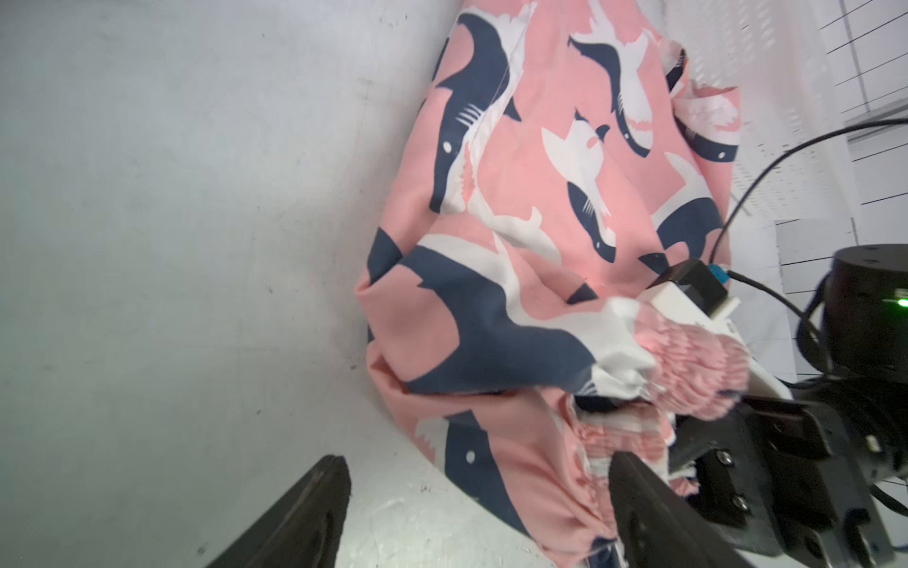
How should the jaws travel relative to themselves to get to the white basket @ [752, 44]? Answer in centimeters. Roughly is fine.

right 25 cm, up 14 cm, forward 27 cm

